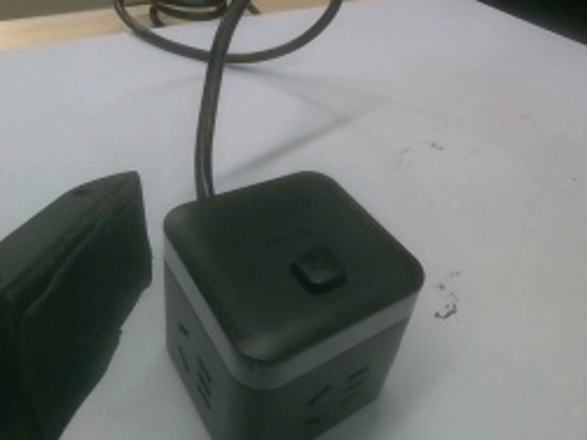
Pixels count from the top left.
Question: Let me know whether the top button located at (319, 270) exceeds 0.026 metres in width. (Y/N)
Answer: N

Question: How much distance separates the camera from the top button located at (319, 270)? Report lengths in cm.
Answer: 13.4 centimetres.

